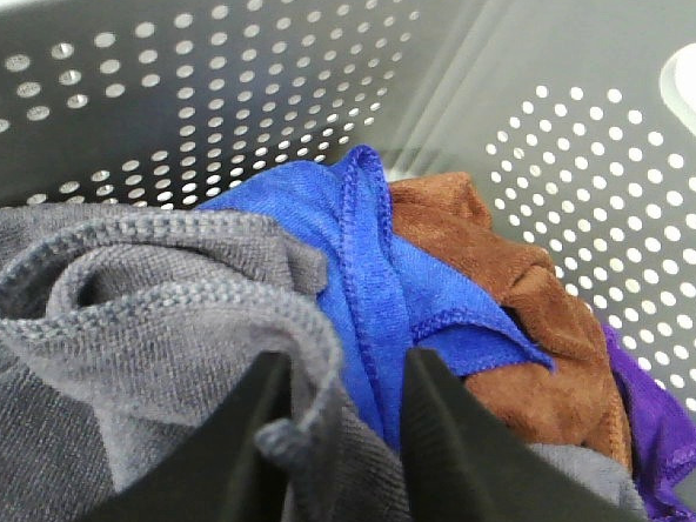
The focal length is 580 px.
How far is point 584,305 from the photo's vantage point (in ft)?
0.795

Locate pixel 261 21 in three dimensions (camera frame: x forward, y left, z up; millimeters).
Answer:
(164, 25, 68)

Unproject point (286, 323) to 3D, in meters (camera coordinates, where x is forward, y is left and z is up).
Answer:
(0.123, 0.013, -0.013)

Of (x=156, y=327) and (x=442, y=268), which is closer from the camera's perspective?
(x=156, y=327)

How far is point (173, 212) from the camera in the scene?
0.143 metres

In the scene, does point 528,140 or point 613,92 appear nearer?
point 613,92

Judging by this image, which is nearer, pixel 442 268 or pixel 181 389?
pixel 181 389

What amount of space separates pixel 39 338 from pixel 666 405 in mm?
229

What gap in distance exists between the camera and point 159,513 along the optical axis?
0.066 metres

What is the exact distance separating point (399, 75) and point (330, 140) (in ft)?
0.136

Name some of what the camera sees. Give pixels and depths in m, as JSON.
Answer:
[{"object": "blue cloth", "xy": [369, 254], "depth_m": 0.200}, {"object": "purple cloth", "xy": [657, 420], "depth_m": 0.236}, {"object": "brown cloth", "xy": [487, 267], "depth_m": 0.209}, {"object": "towel", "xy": [147, 325], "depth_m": 0.132}]

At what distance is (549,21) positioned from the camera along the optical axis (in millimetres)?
207

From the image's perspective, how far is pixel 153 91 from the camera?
0.167 metres

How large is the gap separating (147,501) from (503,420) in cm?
14.2

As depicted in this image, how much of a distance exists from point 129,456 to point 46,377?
0.092 ft

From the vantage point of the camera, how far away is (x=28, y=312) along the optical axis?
133 millimetres

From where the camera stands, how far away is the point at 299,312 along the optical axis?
122 mm

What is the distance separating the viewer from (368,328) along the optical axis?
0.651 ft
